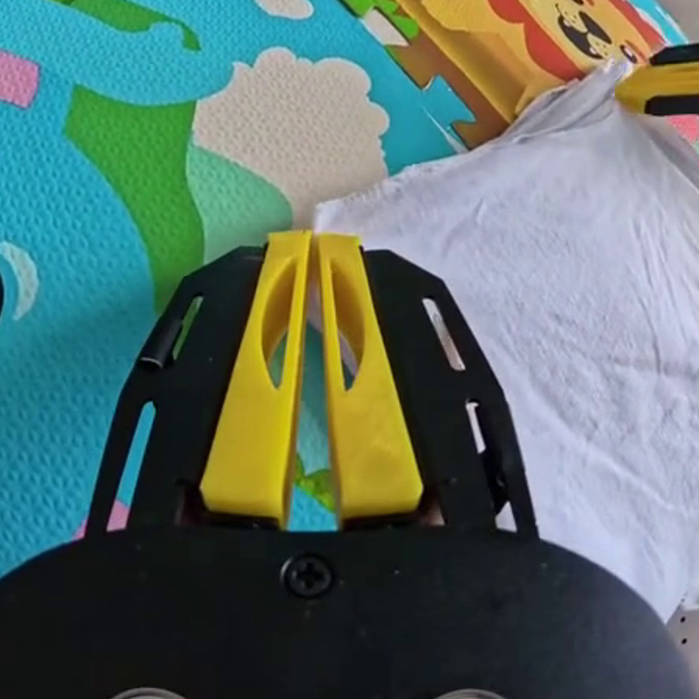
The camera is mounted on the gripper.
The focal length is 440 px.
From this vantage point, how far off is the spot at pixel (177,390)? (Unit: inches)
3.1
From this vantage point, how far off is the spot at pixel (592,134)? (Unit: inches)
11.2
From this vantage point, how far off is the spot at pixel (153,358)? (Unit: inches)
3.2
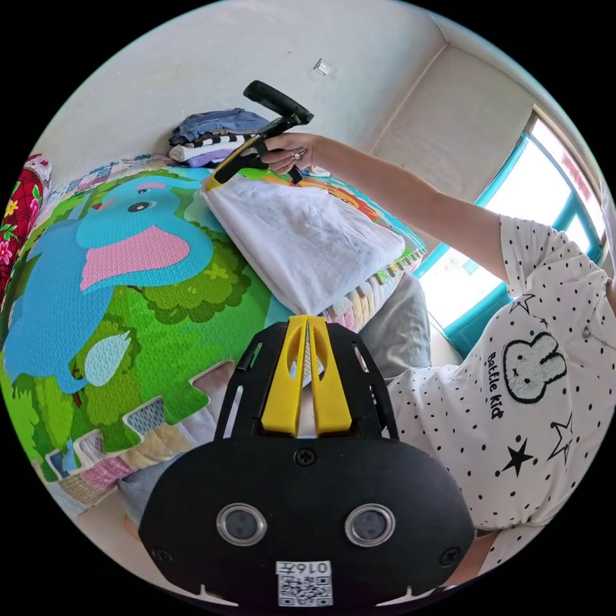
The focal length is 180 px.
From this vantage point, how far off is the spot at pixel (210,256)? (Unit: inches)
8.5
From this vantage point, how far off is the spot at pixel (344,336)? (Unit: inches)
4.0
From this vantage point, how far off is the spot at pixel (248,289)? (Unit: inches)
8.3
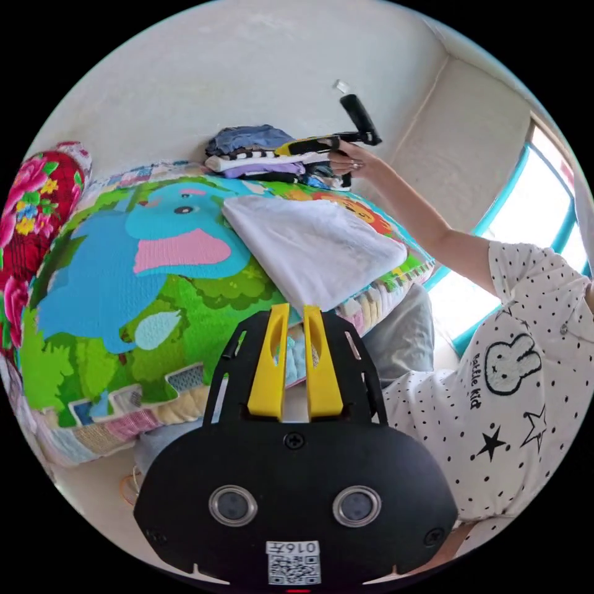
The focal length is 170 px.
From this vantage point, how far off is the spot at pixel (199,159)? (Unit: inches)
23.5
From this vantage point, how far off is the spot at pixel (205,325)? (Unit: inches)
7.6
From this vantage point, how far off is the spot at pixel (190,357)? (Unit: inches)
6.5
